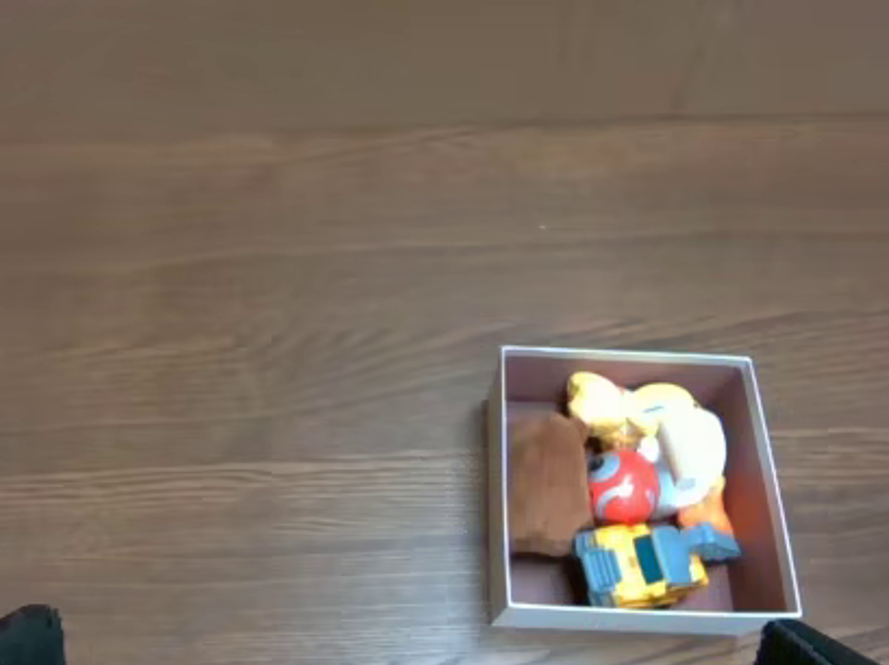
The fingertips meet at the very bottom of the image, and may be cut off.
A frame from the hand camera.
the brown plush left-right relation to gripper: Right.
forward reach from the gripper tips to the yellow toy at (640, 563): 30 cm.
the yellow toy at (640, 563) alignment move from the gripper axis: Right 15 cm and down 24 cm.
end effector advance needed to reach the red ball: 35 cm.
